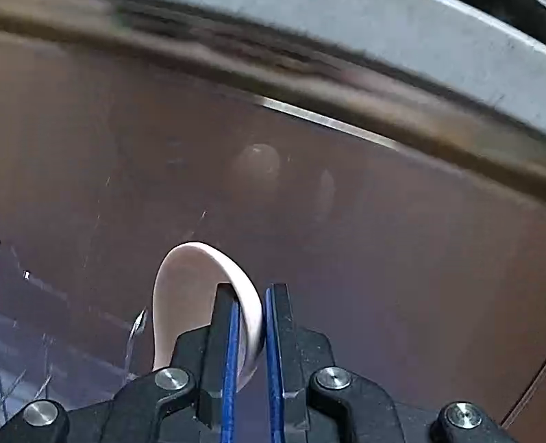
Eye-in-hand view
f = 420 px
How far from the camera would you say the spot at (523, 113) is?
Answer: 18.8 centimeters
Which is farther away in this picture, the spot at (103, 295) or the spot at (261, 105)?
Answer: the spot at (103, 295)
What is the depth value of the spot at (229, 115)?
Answer: 20.3 centimeters
what is distance of the spot at (314, 77) to the camera
Answer: 19.4 centimeters
The spot at (314, 77) to the spot at (103, 45), how far?
Answer: 11.0 centimeters
In this picture, how far from the camera is the spot at (358, 46)?
Answer: 18.3 centimeters
